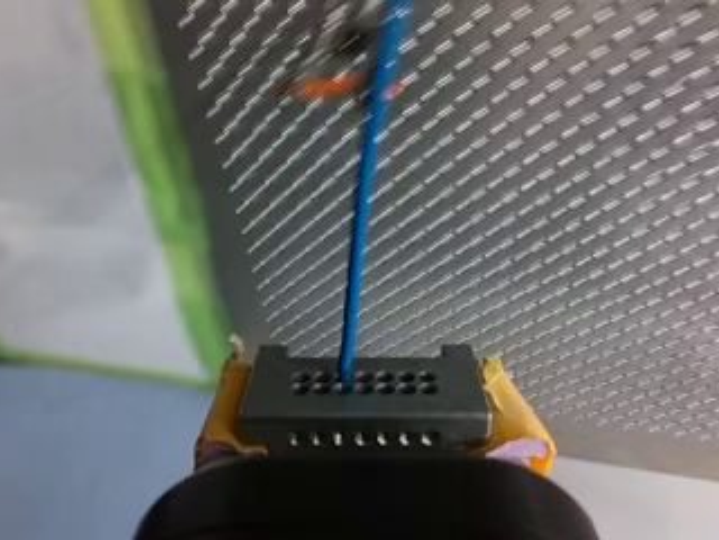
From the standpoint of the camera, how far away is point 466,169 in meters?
0.426

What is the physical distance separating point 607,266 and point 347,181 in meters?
0.183

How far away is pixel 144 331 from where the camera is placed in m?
0.643

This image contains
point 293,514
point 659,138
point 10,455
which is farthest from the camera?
point 10,455

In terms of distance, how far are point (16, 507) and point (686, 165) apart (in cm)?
87.0

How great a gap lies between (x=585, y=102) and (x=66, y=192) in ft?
1.281

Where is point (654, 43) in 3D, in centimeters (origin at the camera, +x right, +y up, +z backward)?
(15.0, 11.4, -34.9)

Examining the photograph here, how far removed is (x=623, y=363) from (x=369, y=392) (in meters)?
0.448

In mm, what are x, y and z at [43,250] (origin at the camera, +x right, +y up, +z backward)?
(-280, 17, -601)

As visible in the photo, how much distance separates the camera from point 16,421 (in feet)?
2.599

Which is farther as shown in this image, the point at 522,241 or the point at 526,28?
the point at 522,241

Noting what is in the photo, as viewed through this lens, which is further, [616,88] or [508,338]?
[508,338]

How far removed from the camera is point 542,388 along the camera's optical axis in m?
0.558

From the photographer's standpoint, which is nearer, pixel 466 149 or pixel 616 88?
pixel 616 88

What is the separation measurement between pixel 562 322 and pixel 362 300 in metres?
0.152

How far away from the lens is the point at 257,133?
17.48 inches

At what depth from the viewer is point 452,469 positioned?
0.272 ft

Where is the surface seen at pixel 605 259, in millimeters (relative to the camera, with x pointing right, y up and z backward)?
(163, 7, -451)

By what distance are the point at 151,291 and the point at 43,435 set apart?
13.11 inches

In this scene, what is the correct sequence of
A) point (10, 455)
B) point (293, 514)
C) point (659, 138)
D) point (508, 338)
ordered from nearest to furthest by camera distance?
point (293, 514), point (659, 138), point (508, 338), point (10, 455)

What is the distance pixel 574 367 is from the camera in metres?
0.532

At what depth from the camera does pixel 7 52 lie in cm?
45.0

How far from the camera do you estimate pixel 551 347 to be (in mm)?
522
